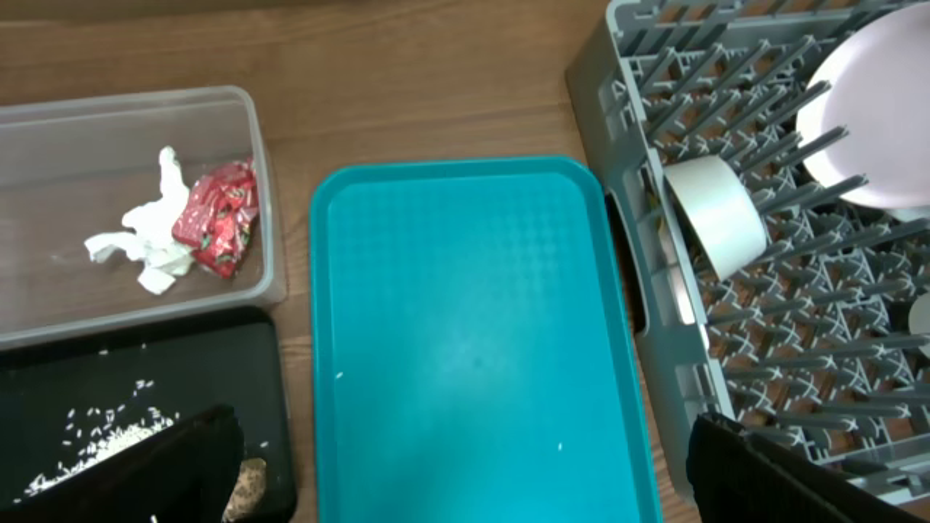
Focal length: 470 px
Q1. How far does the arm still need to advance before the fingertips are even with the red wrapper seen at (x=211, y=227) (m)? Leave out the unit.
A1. 0.303

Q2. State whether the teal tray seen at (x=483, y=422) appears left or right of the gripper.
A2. right

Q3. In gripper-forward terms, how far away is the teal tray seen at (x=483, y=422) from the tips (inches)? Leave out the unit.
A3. 10.3

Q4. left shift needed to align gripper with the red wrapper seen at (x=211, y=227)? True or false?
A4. True.

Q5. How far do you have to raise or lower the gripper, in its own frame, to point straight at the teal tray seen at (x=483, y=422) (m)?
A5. down 0.258

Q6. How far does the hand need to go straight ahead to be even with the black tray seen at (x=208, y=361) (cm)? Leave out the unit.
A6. 27.5

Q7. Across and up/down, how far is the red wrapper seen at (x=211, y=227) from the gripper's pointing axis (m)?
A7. left 0.218 and down 0.078

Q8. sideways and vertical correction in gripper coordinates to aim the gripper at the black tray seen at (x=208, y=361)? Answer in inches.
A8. left 9.3 and down 7.8

